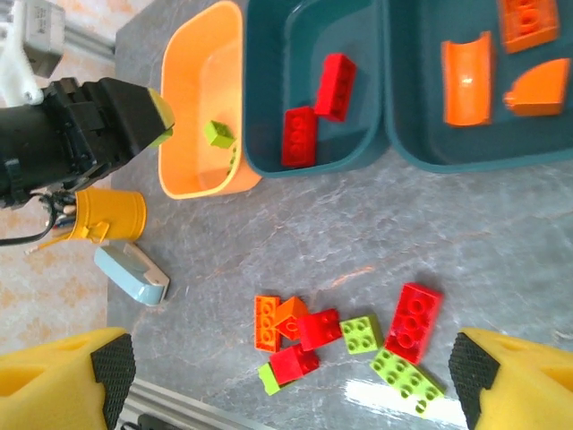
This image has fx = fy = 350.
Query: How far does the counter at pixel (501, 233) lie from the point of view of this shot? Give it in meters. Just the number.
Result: 0.288
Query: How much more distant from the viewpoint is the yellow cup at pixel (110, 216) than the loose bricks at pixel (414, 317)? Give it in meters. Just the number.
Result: 0.269
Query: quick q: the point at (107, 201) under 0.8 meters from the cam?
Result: Yes.
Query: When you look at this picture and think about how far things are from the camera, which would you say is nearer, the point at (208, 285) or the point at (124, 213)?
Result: point at (208, 285)
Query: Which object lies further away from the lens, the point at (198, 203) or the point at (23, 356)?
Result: point at (198, 203)
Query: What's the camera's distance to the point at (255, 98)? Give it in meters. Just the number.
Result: 0.402
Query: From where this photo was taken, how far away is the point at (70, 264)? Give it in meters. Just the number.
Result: 0.711
